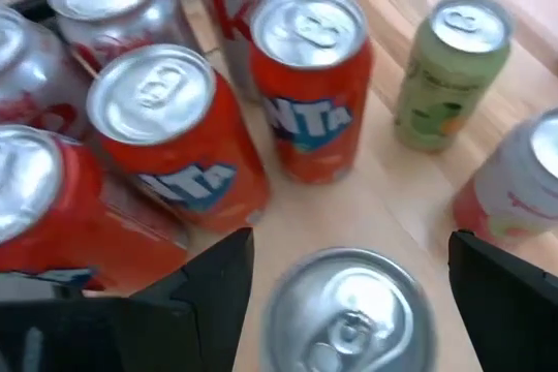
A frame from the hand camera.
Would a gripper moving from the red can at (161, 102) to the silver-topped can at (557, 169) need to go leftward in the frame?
no

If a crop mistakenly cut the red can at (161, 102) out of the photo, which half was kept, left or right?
right

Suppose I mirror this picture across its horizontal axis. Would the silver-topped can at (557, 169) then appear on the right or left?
right

